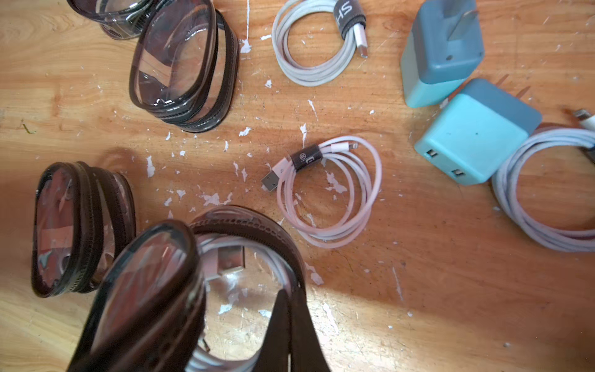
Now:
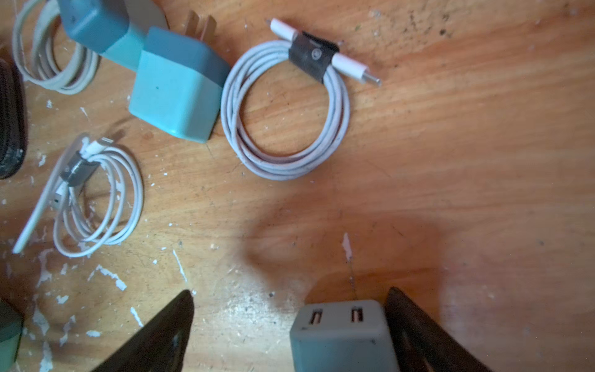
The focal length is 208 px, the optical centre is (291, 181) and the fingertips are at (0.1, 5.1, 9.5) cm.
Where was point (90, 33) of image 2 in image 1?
[449, 71]
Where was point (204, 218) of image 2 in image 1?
[439, 251]
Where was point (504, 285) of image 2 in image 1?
out of view
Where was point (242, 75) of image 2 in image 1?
[532, 144]
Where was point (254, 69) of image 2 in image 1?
[542, 142]
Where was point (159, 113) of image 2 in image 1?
[471, 156]
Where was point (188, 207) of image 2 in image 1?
[421, 234]
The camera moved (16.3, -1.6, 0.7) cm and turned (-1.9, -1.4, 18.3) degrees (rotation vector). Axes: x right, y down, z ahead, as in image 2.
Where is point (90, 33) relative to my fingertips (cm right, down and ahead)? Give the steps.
Same point in image 1: (449, 71)
Lens distortion: small
Corrected for the turn = (449, 71) rotated by (1.9, 1.4, -18.3) degrees = (415, 13)
Shift in x = 415 - 90 = 325 px
Pixels from centre = 415 - 291 = 124 px
Depth = (focal length * move right - pixels from centre * move ahead) / shift = (208 * 16.3 - 124 * 0.7) / 325 = (3390.4 - 86.8) / 325 = 3303.6 / 325 = 10.2 cm
Right of the camera ≈ -9.9 cm
Down from the camera ≈ -6.8 cm
Offset = (right, down, depth) - fingertips = (-9.9, -6.8, 10.2) - (0.1, 5.1, 9.5) = (-10.0, -11.9, 0.7) cm
Would the fingertips close on that exact spot? no
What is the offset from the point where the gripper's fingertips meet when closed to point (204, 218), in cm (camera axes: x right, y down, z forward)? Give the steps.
Same point in image 1: (439, 251)
Lens distortion: small
Corrected for the turn = (439, 251) rotated by (1.9, 1.4, -18.3) degrees = (459, 194)
Shift in x = 459 - 204 = 255 px
Pixels from centre = 459 - 291 = 168 px
Depth = (focal length * move right - pixels from centre * move ahead) / shift = (208 * 16.3 - 168 * 0.7) / 255 = (3390.4 - 117.6) / 255 = 3272.8 / 255 = 12.8 cm
Right of the camera ≈ -5.3 cm
Down from the camera ≈ 2.1 cm
Offset = (right, down, depth) - fingertips = (-5.3, 2.1, 12.8) - (0.1, 5.1, 9.5) = (-5.4, -3.0, 3.3) cm
Would the fingertips close on that exact spot? no
